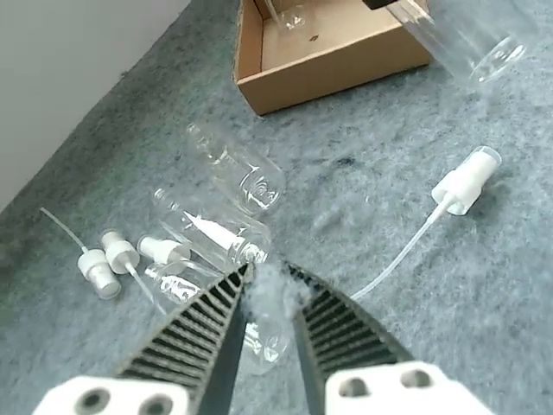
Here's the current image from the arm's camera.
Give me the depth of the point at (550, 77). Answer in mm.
258mm
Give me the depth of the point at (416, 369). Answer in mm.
79mm
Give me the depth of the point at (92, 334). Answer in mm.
303mm
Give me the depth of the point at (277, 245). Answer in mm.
276mm
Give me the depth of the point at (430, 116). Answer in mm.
280mm
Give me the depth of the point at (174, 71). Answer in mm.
443mm
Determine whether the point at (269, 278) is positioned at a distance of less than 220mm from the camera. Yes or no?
Yes
